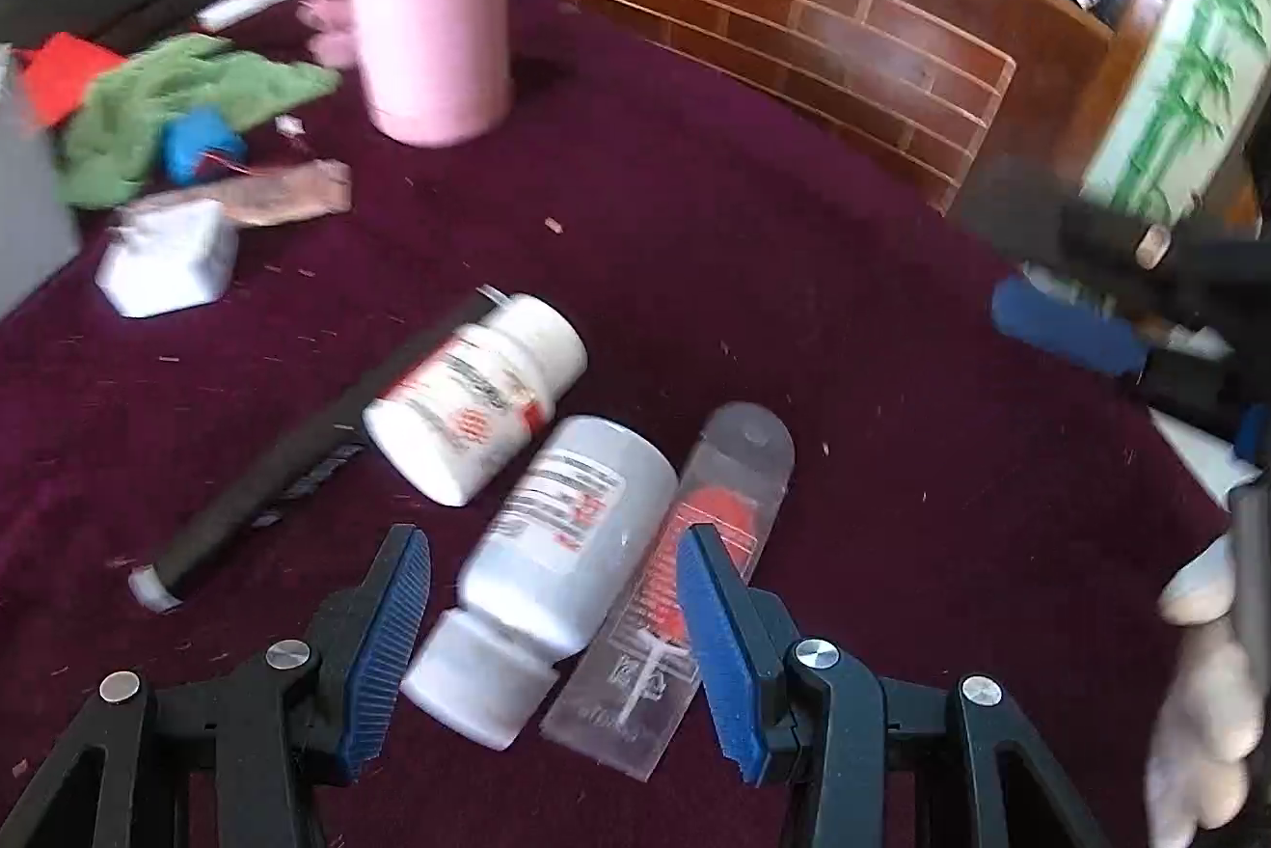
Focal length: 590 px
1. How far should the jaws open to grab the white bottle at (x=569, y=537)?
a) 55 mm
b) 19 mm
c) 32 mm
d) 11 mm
c) 32 mm
